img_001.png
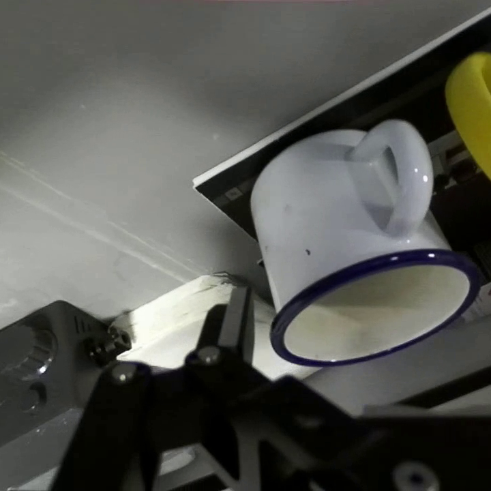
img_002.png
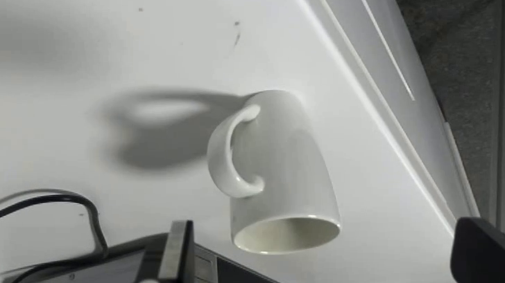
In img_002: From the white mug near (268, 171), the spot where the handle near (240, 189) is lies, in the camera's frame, 1.8 centimeters left, 1.0 centimeters down and 1.9 centimeters back.
